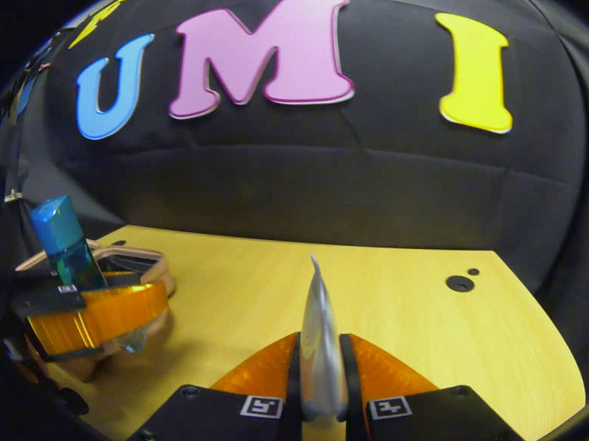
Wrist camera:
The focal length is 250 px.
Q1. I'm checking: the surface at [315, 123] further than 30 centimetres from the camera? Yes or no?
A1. Yes

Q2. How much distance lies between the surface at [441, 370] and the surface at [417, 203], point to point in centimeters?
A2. Straight line: 34.6 centimetres.

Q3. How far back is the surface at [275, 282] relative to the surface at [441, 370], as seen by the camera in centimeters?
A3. Close to 21.7 centimetres.

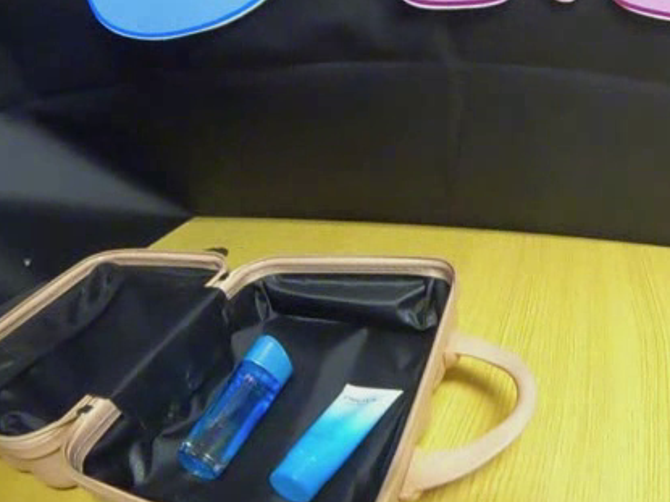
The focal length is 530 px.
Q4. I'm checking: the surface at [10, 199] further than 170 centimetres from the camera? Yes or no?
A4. No

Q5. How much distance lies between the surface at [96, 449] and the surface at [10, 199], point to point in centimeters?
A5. Straight line: 59.0 centimetres.

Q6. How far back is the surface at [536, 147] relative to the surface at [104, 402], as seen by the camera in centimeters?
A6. Close to 21.8 centimetres.

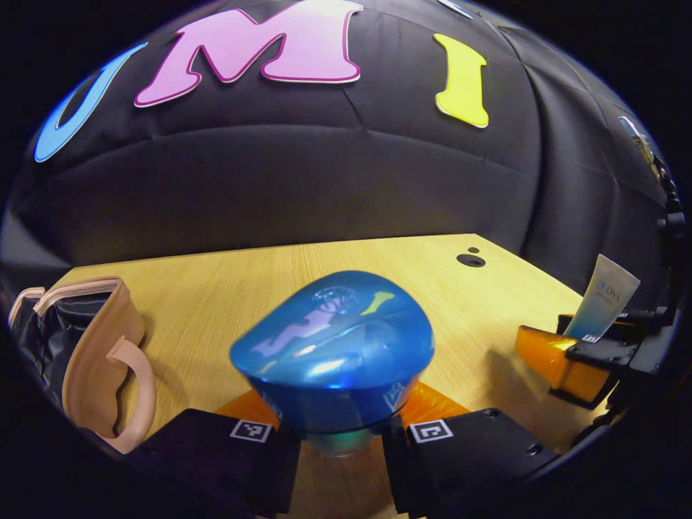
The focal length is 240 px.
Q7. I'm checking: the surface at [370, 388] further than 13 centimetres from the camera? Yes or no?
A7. No

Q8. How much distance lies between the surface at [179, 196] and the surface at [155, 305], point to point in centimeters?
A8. Straight line: 19.2 centimetres.

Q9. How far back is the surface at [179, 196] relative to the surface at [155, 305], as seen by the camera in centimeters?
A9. Close to 5.7 centimetres.

